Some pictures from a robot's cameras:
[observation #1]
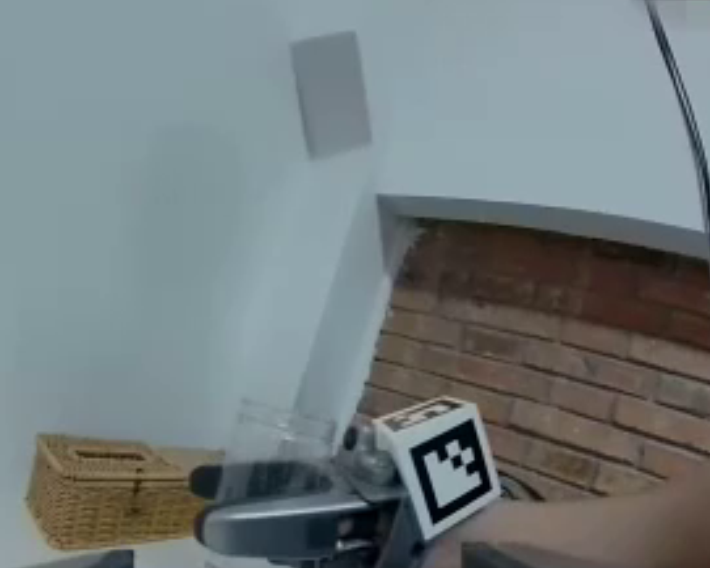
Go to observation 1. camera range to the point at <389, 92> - 78 centimetres.
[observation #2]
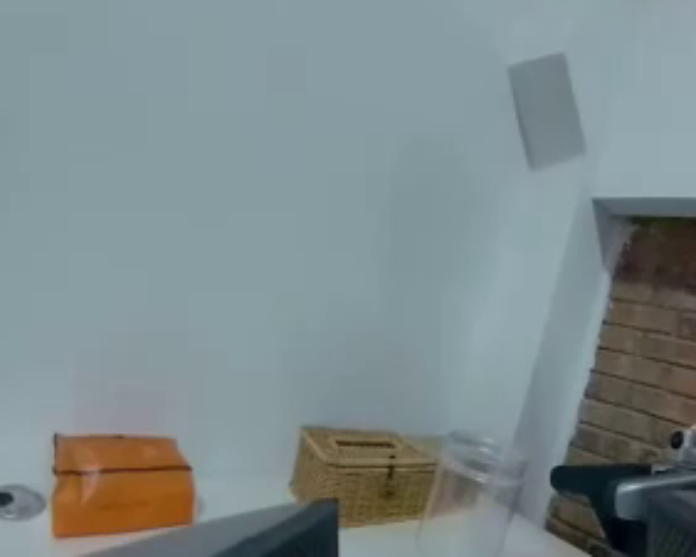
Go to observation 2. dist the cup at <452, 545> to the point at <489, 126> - 73 centimetres.
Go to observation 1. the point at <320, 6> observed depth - 73 centimetres.
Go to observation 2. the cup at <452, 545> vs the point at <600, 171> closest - The cup at <452, 545>.
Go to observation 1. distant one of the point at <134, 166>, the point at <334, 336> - The point at <334, 336>.
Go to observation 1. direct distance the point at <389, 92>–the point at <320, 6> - 22 centimetres.
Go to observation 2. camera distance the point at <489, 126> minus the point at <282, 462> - 13 centimetres.
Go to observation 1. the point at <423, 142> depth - 80 centimetres.
